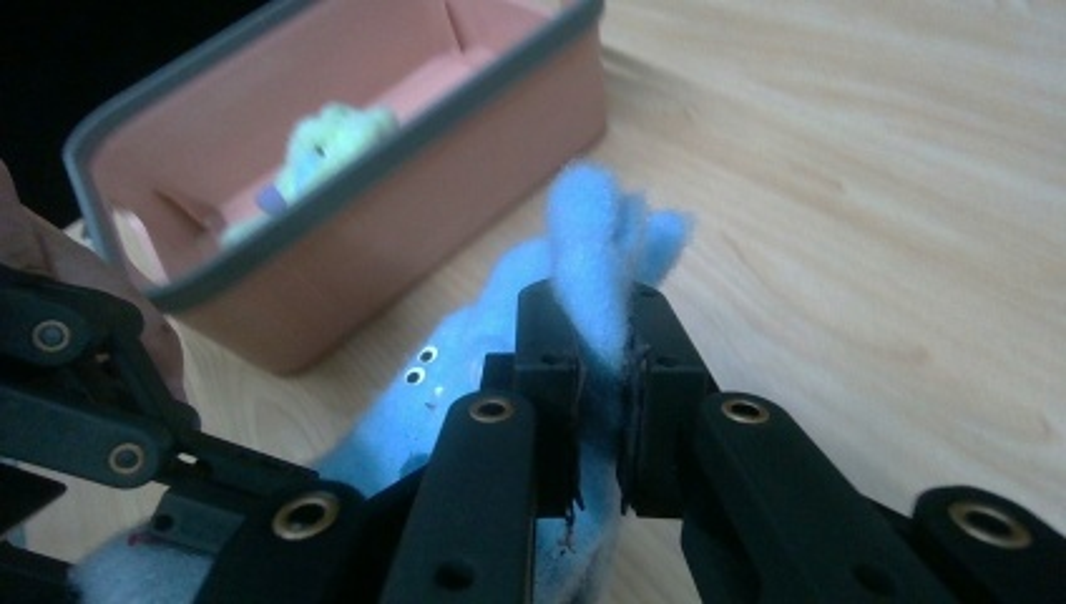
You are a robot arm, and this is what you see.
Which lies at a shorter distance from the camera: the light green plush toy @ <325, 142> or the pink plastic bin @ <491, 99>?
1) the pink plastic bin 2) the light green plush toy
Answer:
1)
